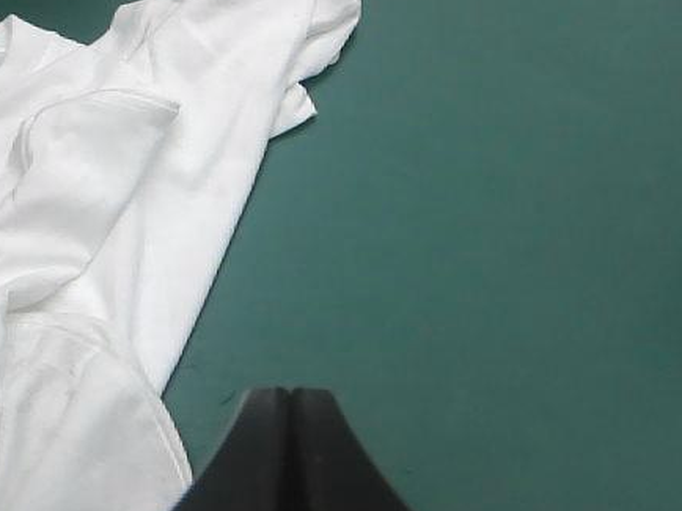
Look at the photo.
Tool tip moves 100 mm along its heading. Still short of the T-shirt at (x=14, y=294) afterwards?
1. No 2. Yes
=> 2
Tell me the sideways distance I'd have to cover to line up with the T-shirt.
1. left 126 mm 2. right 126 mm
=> 1
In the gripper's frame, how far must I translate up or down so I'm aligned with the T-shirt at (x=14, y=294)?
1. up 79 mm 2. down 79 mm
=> 2
